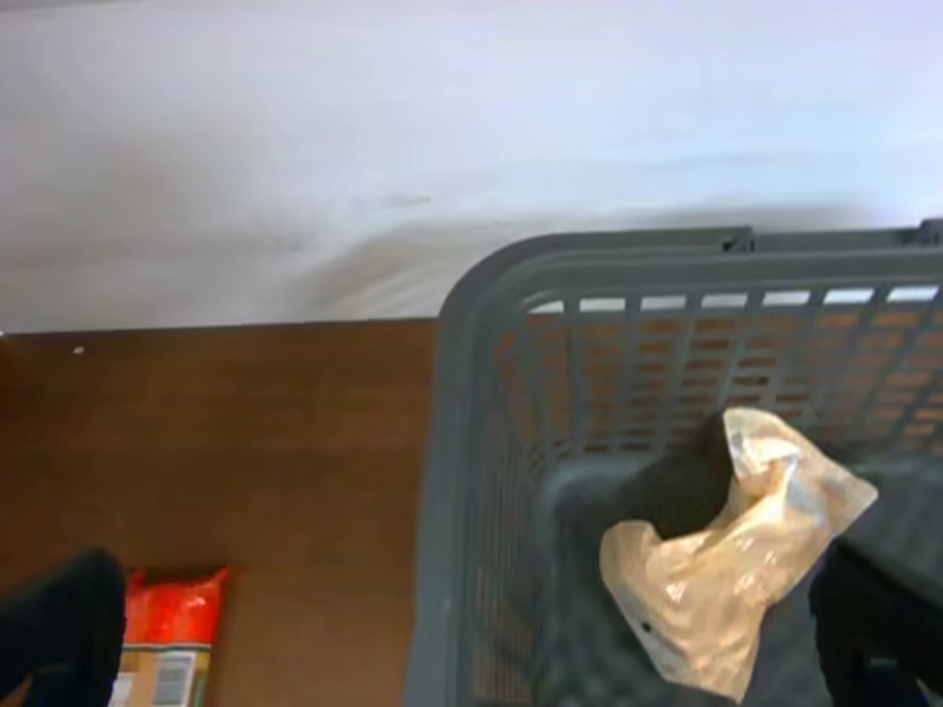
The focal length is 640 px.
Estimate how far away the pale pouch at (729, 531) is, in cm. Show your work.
Actual size ≈ 19.8 cm
Endpoints: (648, 653), (796, 433)
Size in pixels = sqrt((796 - 648)^2 + (653 - 433)^2) = 265 px
Distance = focal length * actual size / size in pixels = 640 * 19.8 / 265 = 47.8 cm
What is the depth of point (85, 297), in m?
0.679
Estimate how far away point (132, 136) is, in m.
0.502
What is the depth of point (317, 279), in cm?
64.6
